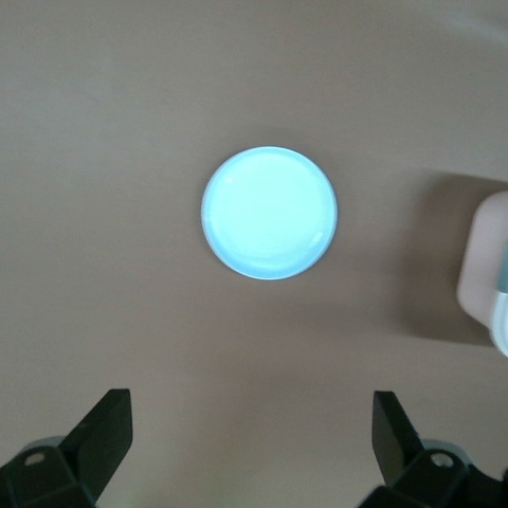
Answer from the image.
1. How far ahead of your fingertips is the light blue plate at (x=268, y=206), counting only the way the gripper faces? Answer in a sentence.
The fingertips would come level with the light blue plate at (x=268, y=206) after a forward move of 432 mm.
2. aligned with the light blue plate at (x=268, y=206) within 40 mm?
no
